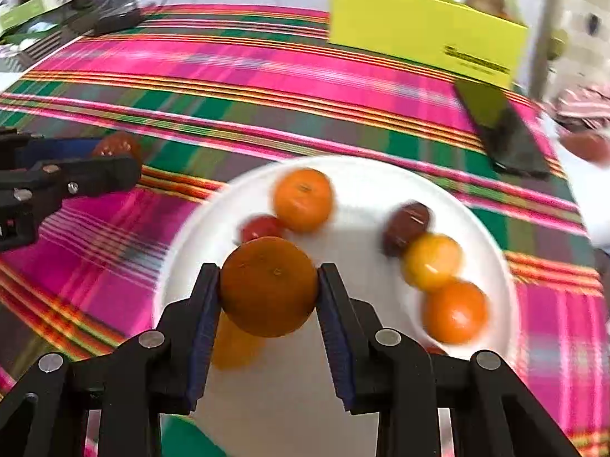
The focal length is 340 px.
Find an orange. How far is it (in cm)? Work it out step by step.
Location: (268, 279)
Opposite edges: (268, 236), (268, 337)
Size in pixels = 337 - 236 = 101 px
Real size: about 3.4 cm
Depth = focal length * real size / size in pixels = 340 * 3.4 / 101 = 11.4 cm
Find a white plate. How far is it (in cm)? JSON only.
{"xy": [274, 414], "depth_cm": 13.8}
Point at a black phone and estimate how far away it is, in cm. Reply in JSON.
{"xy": [509, 144], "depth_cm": 26.6}
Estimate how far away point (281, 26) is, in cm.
50.0
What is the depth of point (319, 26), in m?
0.499
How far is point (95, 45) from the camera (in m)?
0.504
